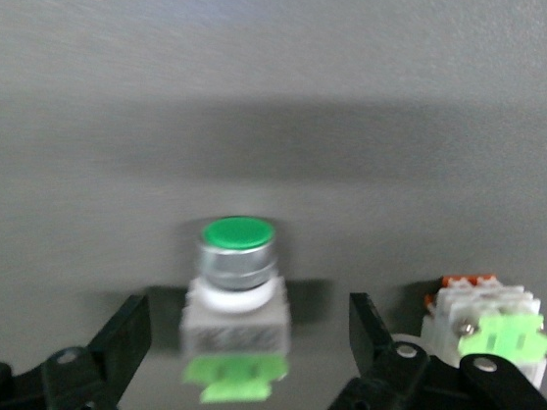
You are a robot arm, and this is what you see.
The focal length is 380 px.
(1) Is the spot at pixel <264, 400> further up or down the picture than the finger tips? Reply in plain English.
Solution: The spot at pixel <264, 400> is further down in the picture.
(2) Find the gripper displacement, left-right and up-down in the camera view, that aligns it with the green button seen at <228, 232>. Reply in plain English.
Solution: Just 0.6 cm to the left and 4.4 cm up.
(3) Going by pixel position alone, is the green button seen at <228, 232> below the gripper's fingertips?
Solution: No.
